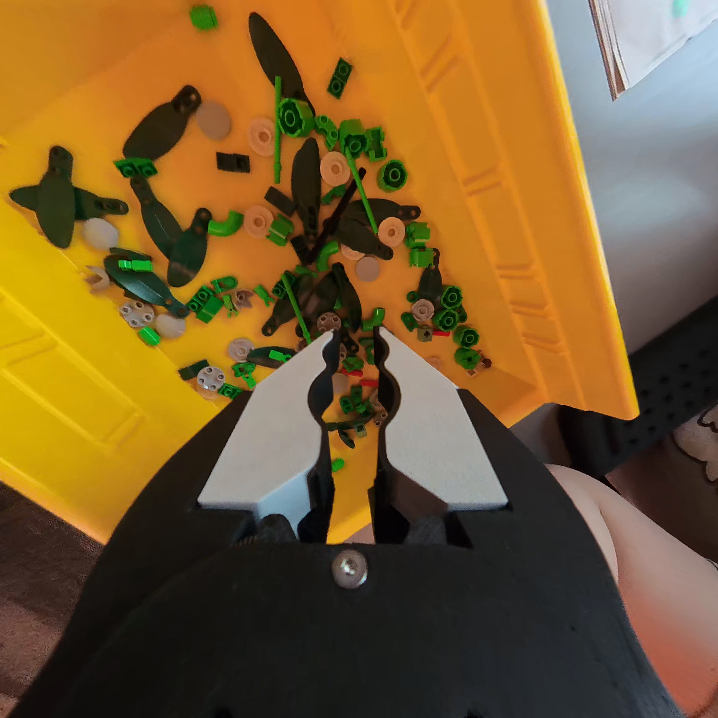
The distance from the camera to the yellow bin near (77, 388) is 0.13 m.
The vector from pixel (291, 131) to the yellow bin near (77, 388) has a length of 0.16 m.
Measured from the camera, pixel (261, 77) is 0.15 m away.
